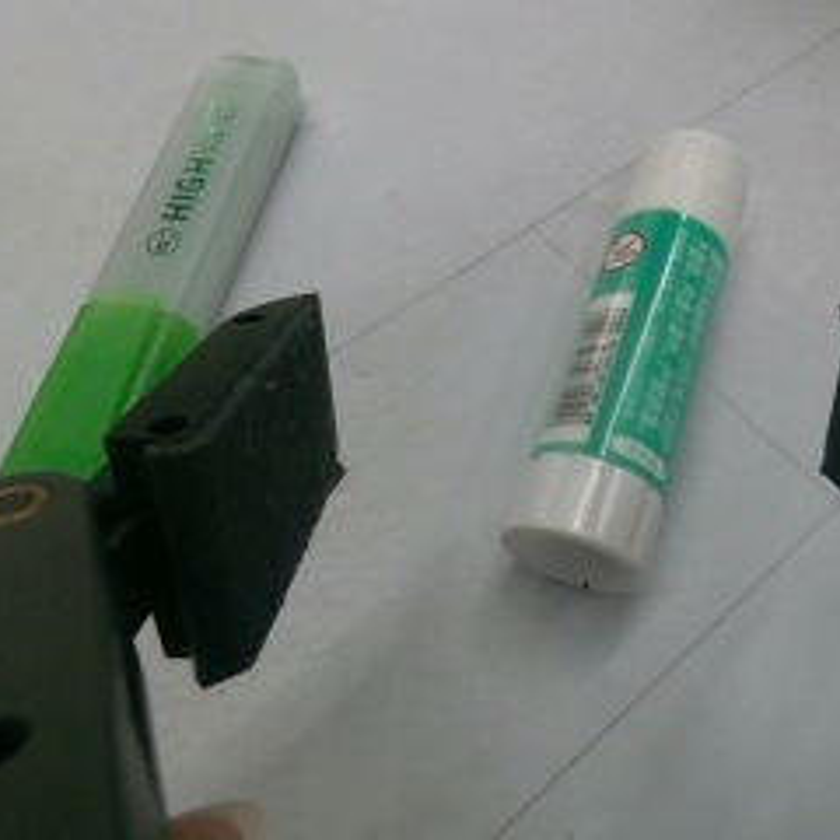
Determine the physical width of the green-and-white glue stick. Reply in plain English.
The green-and-white glue stick has a width of 0.023 m.
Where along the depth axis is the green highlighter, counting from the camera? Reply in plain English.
Along the camera's viewing axis, the green highlighter is 0.157 m out.
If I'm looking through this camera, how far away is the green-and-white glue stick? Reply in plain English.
Measured from the camera, the green-and-white glue stick is 0.131 m away.
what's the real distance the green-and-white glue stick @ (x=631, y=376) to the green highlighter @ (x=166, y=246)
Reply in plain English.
The green-and-white glue stick and the green highlighter sit about 0.101 m from each other.
